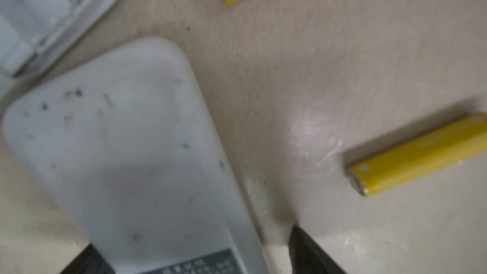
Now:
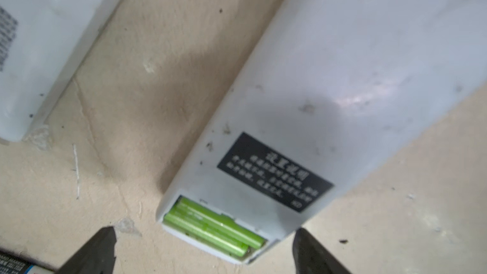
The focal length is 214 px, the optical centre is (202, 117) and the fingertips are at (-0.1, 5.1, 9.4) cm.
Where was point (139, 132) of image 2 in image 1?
[40, 215]
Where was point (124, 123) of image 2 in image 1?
[22, 205]
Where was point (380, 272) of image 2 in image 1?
out of view
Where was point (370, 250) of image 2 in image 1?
out of view
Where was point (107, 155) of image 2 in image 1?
[0, 233]
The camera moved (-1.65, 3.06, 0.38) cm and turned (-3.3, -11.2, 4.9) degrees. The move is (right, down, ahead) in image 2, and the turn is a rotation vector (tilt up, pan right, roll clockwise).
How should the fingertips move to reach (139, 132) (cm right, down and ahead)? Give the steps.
Match in image 1: (40, 215)
Lens distortion: small
Corrected for the turn = (40, 215) rotated by (3.3, 11.2, -4.9) degrees = (108, 201)
Disparity in y = 201 - 132 = 69 px
Pixels from centre = 201 - 117 = 84 px
Depth = (focal length · move down - pixels from centre · move ahead) / disparity = (214 · 3.06 - 84 · 0.38) / 69 = (654.84 - 31.92) / 69 = 622.92 / 69 = 9.0 cm
Right of the camera = (x - centre x) · depth / focal length = (139 - 202) · 9.0 / 214 = -2.6 cm
Down from the camera = (y - centre y) · depth / focal length = (132 - 117) · 9.0 / 214 = 0.6 cm
From the fingertips = (right, down, depth) - fingertips = (-2.6, 0.6, 9.0) - (-0.1, 5.1, 9.4) = (-2.5, -4.5, -0.4) cm
Is that point where the fingertips would close? no
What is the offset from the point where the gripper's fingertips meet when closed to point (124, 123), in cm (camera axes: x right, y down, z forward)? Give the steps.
Match in image 1: (22, 205)
Lens distortion: small
Corrected for the turn = (22, 205) rotated by (3.3, 11.2, -4.9) degrees = (93, 192)
Disparity in y = 192 - 123 = 69 px
Pixels from centre = 192 - 117 = 75 px
Depth = (focal length · move down - pixels from centre · move ahead) / disparity = (214 · 3.06 - 75 · 0.38) / 69 = (654.84 - 28.5) / 69 = 626.34 / 69 = 9.1 cm
Right of the camera = (x - centre x) · depth / focal length = (124 - 202) · 9.1 / 214 = -3.3 cm
Down from the camera = (y - centre y) · depth / focal length = (123 - 117) · 9.1 / 214 = 0.3 cm
From the fingertips = (right, down, depth) - fingertips = (-3.3, 0.3, 9.1) - (-0.1, 5.1, 9.4) = (-3.2, -4.8, -0.3) cm
Is that point where the fingertips would close? no
